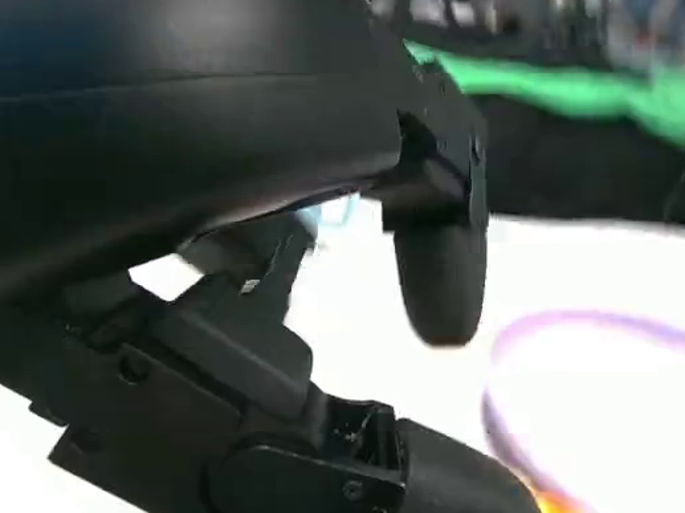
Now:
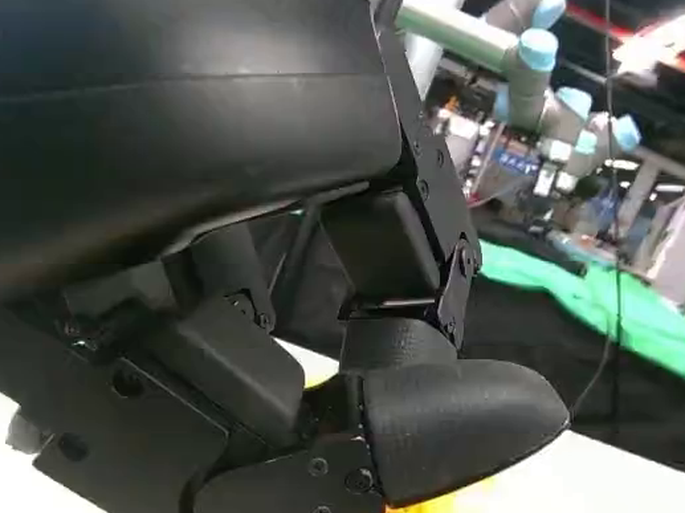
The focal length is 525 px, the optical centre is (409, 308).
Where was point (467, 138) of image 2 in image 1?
out of view
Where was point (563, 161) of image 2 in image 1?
out of view
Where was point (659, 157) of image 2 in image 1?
out of view
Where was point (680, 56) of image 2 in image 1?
out of view
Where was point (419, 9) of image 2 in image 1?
out of view
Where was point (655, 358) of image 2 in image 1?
out of view
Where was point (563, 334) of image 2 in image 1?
[645, 152]
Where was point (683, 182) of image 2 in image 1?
out of view
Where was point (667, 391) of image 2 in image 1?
out of view
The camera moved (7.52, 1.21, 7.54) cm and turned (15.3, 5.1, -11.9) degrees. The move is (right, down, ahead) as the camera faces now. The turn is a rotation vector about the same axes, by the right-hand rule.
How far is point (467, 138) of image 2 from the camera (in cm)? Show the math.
Same point in image 1: out of view, so can't triangulate
Estimated depth: about 335.9 cm
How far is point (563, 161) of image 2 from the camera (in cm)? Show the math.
Same point in image 1: out of view, so can't triangulate
Estimated depth: about 113.2 cm
